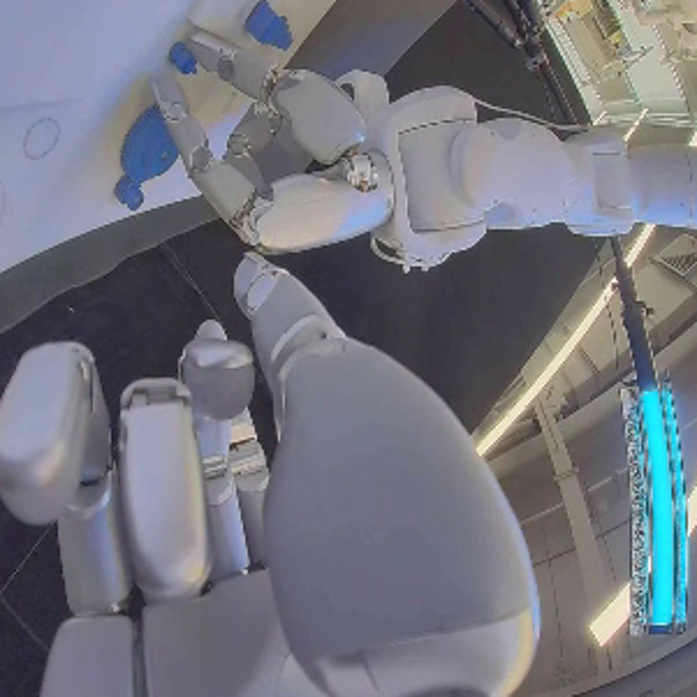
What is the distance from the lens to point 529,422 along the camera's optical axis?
2812 mm

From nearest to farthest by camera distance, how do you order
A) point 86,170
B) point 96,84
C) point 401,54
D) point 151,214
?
point 96,84 < point 86,170 < point 151,214 < point 401,54

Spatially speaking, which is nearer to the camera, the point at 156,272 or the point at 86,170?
the point at 86,170

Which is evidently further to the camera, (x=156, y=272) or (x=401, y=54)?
(x=156, y=272)

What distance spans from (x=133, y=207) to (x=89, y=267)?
0.299 ft

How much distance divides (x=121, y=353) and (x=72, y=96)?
2.426 ft

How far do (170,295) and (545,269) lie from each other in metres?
1.21

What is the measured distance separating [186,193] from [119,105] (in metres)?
0.19

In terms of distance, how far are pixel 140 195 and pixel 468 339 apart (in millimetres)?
989

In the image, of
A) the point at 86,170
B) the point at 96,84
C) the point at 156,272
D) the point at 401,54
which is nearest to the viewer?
the point at 96,84

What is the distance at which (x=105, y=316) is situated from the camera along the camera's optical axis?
69.0 centimetres

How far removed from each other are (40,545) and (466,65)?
1275 millimetres

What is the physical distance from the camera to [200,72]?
0.20 m

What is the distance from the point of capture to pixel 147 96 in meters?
0.17

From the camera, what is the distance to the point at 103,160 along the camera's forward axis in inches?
6.79

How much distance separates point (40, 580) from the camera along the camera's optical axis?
1.255 ft

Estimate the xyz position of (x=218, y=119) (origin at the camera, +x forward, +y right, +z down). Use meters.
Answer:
(0.272, -0.125, -0.191)

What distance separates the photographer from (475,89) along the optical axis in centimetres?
58.6

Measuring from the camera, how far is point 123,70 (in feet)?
0.44

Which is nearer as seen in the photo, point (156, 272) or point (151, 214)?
point (151, 214)

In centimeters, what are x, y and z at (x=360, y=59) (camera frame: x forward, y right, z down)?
(43.5, 3.0, -37.6)

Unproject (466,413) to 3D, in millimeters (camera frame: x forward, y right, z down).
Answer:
(1130, 446, 188)

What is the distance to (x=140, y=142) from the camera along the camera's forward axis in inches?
7.12
